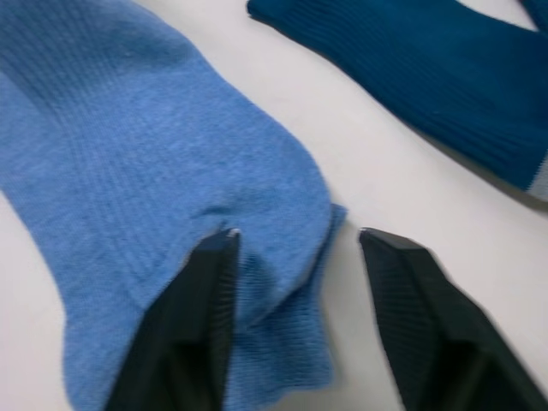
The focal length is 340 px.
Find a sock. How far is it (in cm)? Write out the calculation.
Position in the image: (135, 156)
Edge pixels: (20, 216), (283, 130)
Size in pixels = √((283 − 20)² + (216 − 130)²) = 277 px
Actual size ≈ 10.8 cm
Depth = focal length × actual size ÷ size in pixels = 340 × 10.8 ÷ 277 = 13.3 cm
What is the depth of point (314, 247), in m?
0.105
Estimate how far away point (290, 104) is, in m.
0.152
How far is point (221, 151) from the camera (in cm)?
12.6
